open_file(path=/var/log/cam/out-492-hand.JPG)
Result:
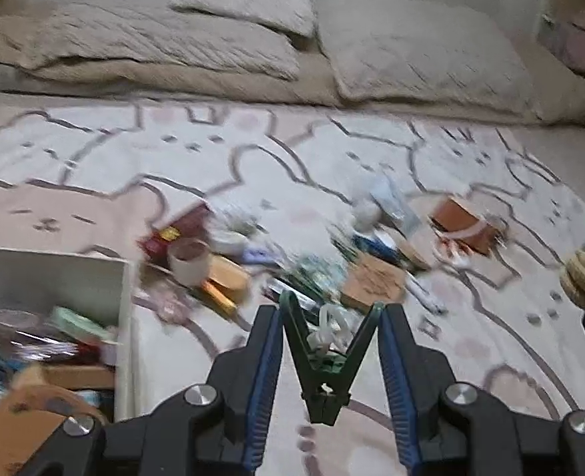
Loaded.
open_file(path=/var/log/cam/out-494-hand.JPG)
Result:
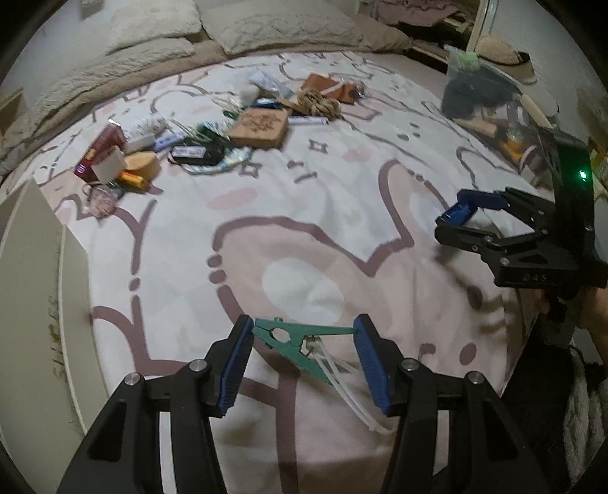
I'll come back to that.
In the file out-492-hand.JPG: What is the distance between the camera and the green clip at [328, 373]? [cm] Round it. 13
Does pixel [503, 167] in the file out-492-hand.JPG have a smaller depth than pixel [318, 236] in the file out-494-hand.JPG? No.
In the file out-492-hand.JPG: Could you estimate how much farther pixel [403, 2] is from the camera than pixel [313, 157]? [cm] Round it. 37
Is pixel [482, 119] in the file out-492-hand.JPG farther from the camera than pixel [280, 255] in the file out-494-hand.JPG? Yes.
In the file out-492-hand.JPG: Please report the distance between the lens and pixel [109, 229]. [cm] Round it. 50
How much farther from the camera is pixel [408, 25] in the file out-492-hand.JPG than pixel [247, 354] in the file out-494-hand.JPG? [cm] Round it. 92
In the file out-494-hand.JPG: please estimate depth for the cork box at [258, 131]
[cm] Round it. 25
